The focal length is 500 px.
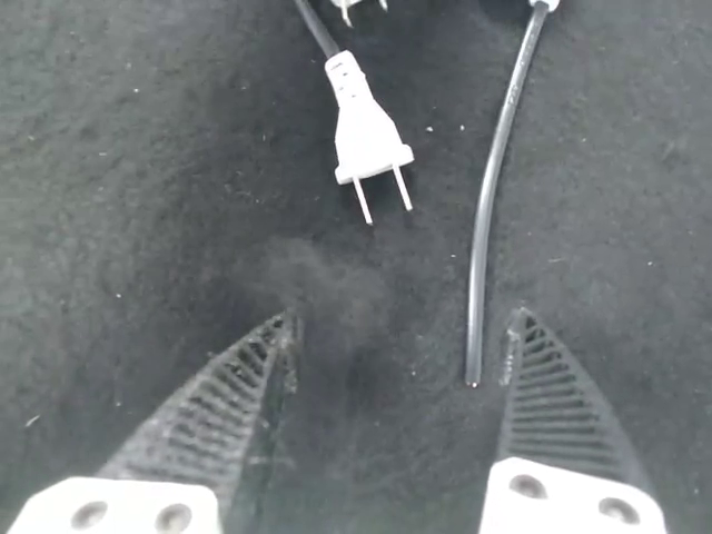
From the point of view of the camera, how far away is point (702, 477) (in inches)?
5.89

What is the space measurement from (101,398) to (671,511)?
17.2cm

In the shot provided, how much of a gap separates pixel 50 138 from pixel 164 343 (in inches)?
2.97

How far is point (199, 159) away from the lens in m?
0.162

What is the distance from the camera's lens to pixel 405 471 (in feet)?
0.489

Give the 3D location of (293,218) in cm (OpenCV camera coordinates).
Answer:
(-1.8, -1.3, 16.0)

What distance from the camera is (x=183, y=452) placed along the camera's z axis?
0.085m

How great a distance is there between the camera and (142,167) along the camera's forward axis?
0.529 feet

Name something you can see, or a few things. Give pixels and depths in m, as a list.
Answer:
- loose two-prong plug (363,135): 0.152 m
- tabletop (134,166): 0.161 m

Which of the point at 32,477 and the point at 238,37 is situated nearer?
the point at 32,477

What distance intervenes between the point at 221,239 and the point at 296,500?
81 millimetres

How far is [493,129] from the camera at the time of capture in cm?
16.6

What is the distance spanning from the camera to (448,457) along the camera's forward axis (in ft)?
0.492

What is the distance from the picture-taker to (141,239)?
0.158 meters

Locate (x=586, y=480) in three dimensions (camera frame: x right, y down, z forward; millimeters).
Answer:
(36, 33, 76)
